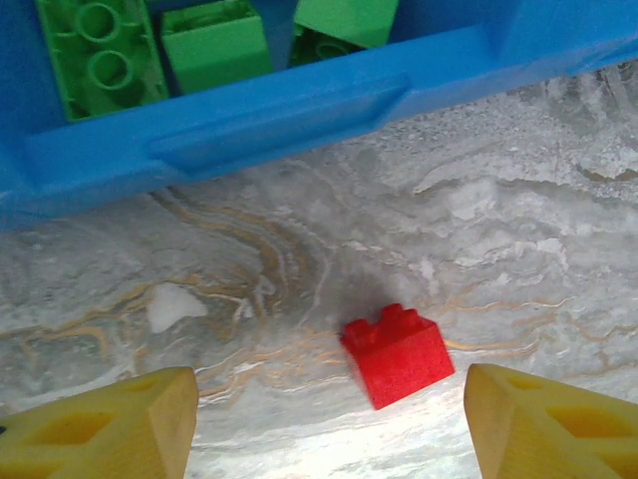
Along its own axes, the gripper should go toward the blue bin at <280, 120> by 14 mm left and 55 mm up.
The along-axis distance from the fingertips to the blue bin at <280, 120> works out to 42 mm.
